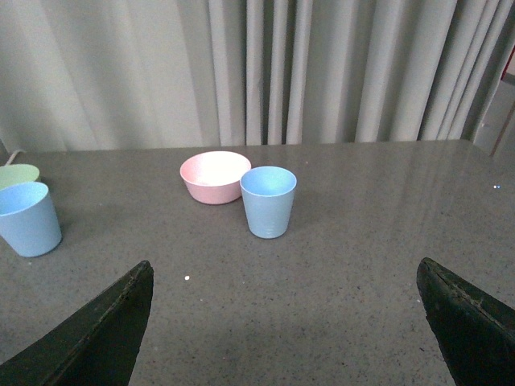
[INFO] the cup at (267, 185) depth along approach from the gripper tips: 13.3 in
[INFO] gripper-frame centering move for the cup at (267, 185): 0.2 in to the right and 5.9 in down
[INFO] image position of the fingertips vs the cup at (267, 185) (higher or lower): lower
